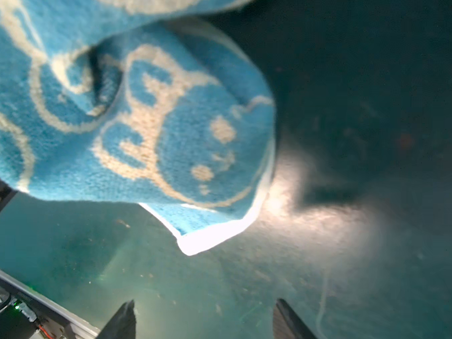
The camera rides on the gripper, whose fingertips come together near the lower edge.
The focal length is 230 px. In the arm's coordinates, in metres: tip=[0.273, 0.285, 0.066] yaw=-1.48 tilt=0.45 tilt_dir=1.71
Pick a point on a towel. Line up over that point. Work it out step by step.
Towel: pixel (114, 126)
Spot straight below the gripper: (234, 235)
Error right in the image: about -0.032 m
Error up in the image: about 0.070 m
Image right, in the arm's axes = (cos(yaw), sin(yaw)) = (cos(-1.48), sin(-1.48)) = (0.091, -0.996)
Image up, in the arm's axes = (-sin(yaw), cos(yaw)) = (0.996, 0.091)
Move = error right * image right + error up * image up = -0.032 * (0.091, -0.996) + 0.070 * (0.996, 0.091) = (0.067, 0.038) m
Goal = tip + move = (0.273, 0.285) + (0.067, 0.038) = (0.340, 0.323) m
Distance to move = sqrt(0.067^2 + 0.038^2) = 0.077 m
Lined up to begin with (within 0.02 m)? 0.077 >= 0.02, so no
